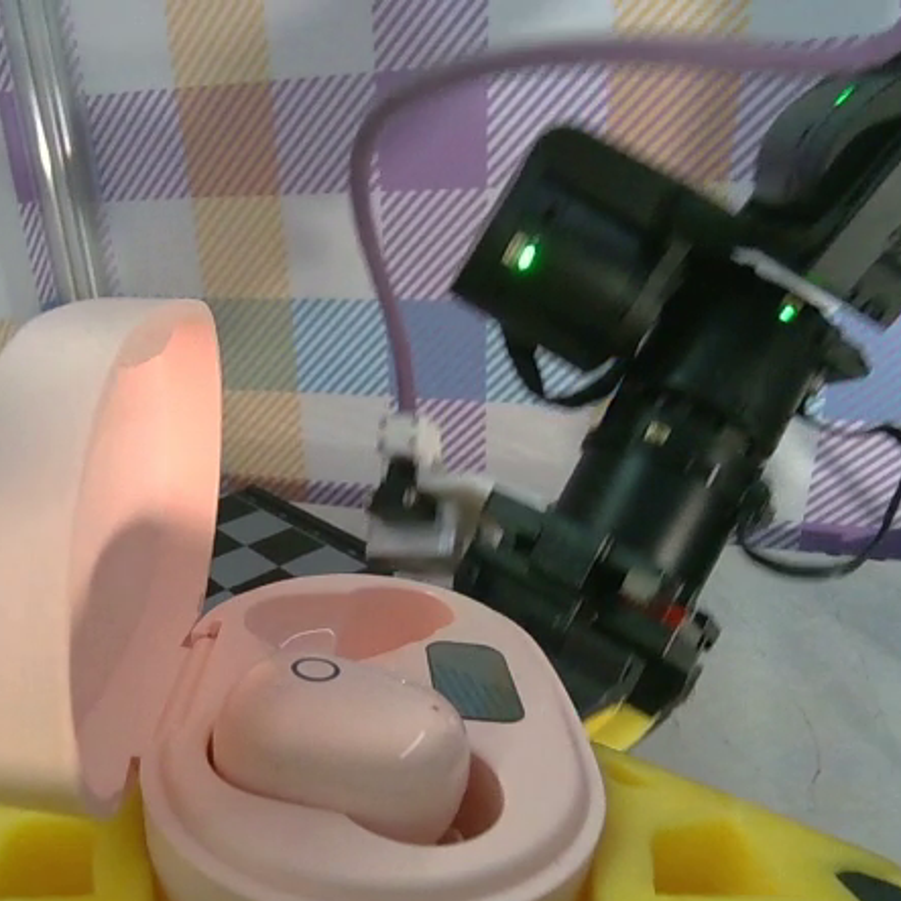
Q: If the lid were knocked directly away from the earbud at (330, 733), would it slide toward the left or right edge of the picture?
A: left
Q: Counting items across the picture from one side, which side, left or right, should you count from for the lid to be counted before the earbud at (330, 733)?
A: left
